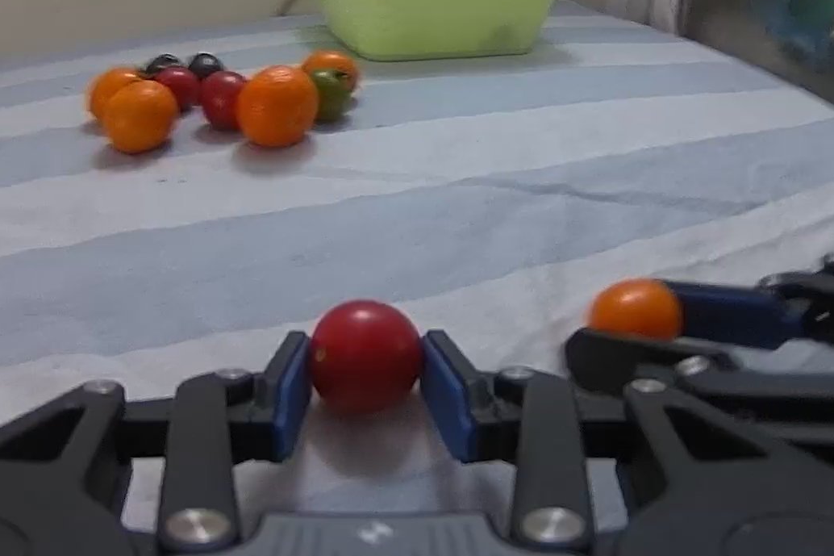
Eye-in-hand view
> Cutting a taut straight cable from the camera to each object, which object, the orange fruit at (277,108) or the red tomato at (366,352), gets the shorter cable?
The red tomato.
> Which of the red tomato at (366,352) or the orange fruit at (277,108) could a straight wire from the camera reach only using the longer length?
The orange fruit.
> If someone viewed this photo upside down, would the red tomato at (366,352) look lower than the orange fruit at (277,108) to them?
No.
